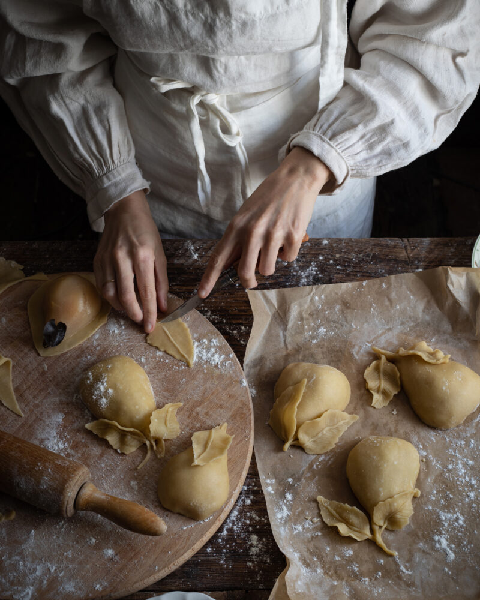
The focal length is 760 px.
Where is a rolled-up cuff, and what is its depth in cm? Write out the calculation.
Pixel: (112, 191)
Opposite edges: (87, 213), (138, 167)
Apparent size = sqrt((138 - 87)^2 + (213 - 167)^2) = 69 px
Real size ≈ 8.4 cm
Distance = focal length * real size / apparent size = 760 * 8.4 / 69 = 92.5 cm
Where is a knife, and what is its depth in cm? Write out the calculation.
Pixel: (218, 287)
Opposite edges: (159, 321), (305, 233)
Apparent size = sqrt((305 - 159)^2 + (321 - 233)^2) = 170 px
Real size ≈ 20.3 cm
Distance = focal length * real size / apparent size = 760 * 20.3 / 170 = 90.8 cm
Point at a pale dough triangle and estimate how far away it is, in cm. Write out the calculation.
Pixel: (173, 340)
Opposite edges: (155, 326), (193, 355)
Apparent size = sqrt((193 - 155)^2 + (355 - 326)^2) = 48 px
Real size ≈ 5.6 cm
Distance = focal length * real size / apparent size = 760 * 5.6 / 48 = 88.7 cm
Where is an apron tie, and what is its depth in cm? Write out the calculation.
Pixel: (216, 129)
Opposite edges: (185, 81), (243, 200)
Apparent size = sqrt((243 - 185)^2 + (200 - 81)^2) = 132 px
Real size ≈ 16.0 cm
Distance = focal length * real size / apparent size = 760 * 16.0 / 132 = 92.1 cm
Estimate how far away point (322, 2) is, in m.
0.836
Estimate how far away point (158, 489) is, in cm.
79.9
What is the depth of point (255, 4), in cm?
79.5
